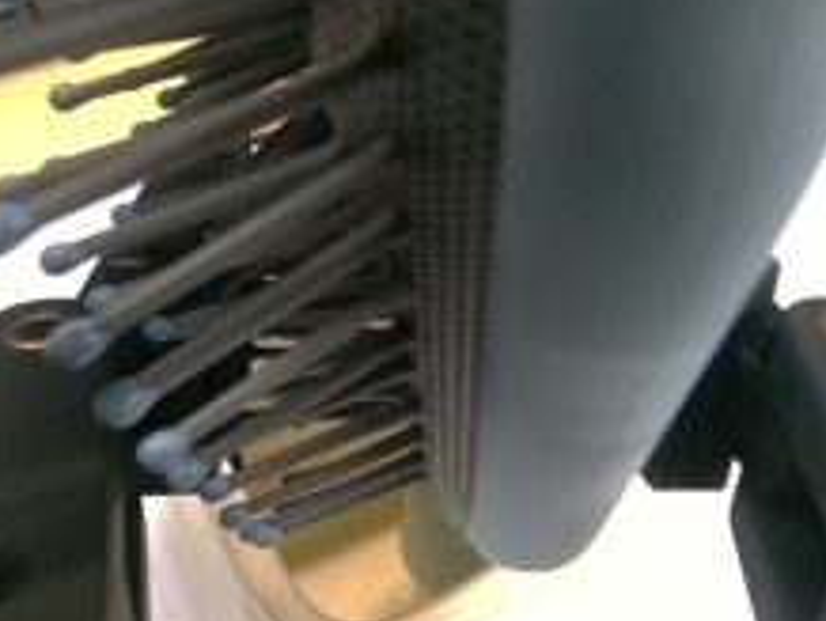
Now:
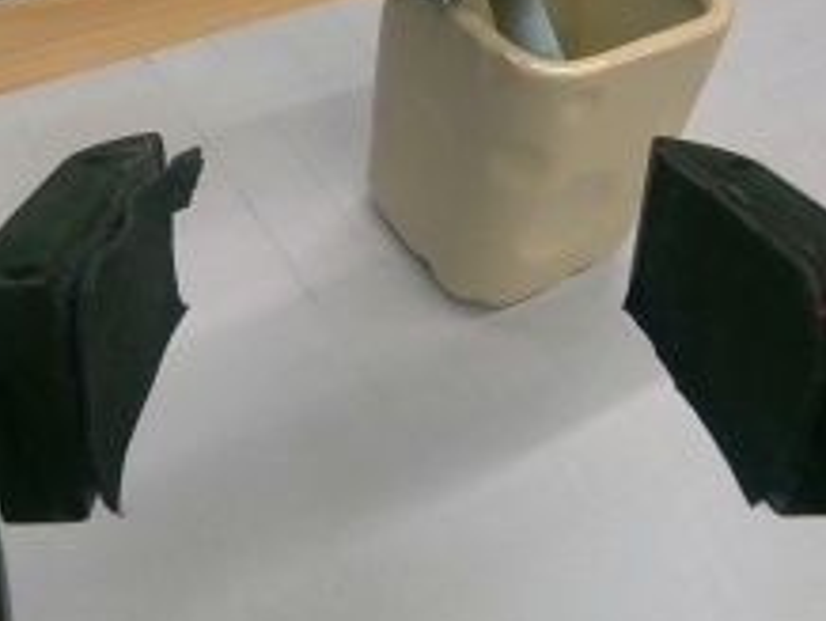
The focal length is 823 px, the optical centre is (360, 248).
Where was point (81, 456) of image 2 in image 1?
on the gripper
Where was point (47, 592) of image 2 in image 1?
out of view
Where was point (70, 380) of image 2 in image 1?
on the gripper
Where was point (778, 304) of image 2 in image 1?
on the gripper
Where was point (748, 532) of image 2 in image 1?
out of view
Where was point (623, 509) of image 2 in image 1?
out of view
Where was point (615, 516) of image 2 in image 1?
out of view
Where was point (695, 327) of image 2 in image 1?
on the gripper
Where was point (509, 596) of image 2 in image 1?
out of view
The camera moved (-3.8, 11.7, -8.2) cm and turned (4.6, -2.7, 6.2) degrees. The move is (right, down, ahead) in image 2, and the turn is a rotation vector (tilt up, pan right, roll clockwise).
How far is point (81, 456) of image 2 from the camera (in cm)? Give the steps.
Match in image 1: it moves with the camera, so can't triangulate
Depth ~ 8.0 cm
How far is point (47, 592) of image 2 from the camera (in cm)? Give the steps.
Match in image 1: out of view, so can't triangulate
Depth ~ 21.9 cm
